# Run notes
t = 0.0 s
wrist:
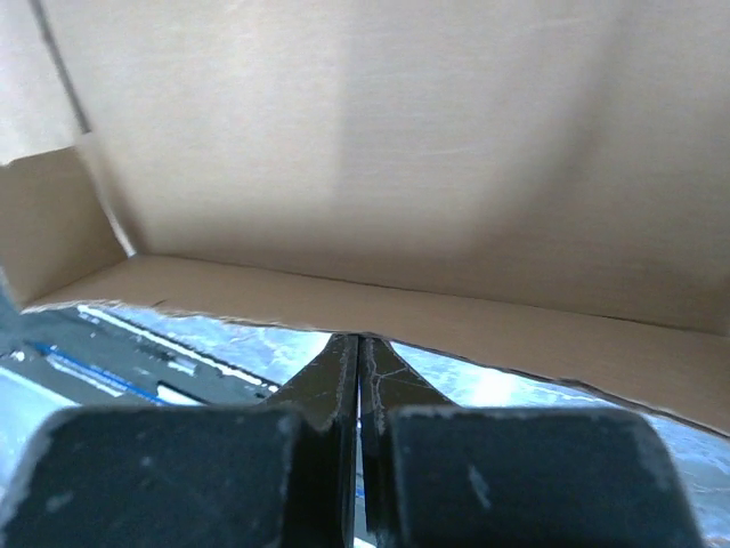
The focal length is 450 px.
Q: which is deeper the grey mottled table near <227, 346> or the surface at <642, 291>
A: grey mottled table near <227, 346>
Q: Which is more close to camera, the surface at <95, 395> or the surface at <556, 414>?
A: surface at <556, 414>
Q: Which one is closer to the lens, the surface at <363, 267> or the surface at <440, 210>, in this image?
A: surface at <440, 210>
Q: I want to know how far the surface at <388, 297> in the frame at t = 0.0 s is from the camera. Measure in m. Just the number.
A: 0.18
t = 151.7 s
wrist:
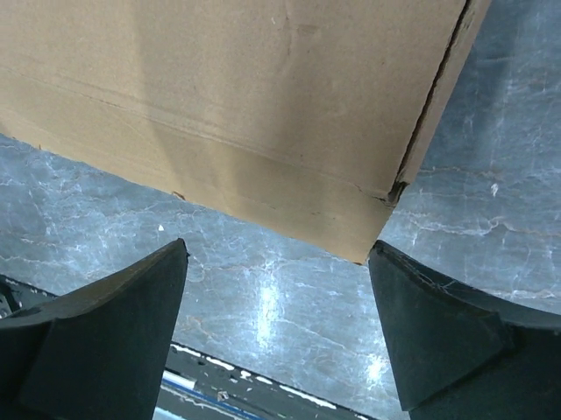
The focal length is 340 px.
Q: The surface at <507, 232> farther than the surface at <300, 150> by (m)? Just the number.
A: 0.05
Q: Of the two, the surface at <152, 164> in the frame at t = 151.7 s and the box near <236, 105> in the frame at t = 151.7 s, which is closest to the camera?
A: box near <236, 105> in the frame at t = 151.7 s
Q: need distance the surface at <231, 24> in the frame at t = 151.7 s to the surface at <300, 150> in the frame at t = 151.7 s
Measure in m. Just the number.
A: 0.04
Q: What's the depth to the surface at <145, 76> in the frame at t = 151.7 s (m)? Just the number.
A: 0.12
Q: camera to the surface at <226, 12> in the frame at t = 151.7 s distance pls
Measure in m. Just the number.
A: 0.10
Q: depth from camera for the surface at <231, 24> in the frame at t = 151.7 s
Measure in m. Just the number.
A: 0.10
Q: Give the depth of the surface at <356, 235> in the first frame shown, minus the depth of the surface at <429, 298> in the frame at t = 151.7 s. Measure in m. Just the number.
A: 0.08
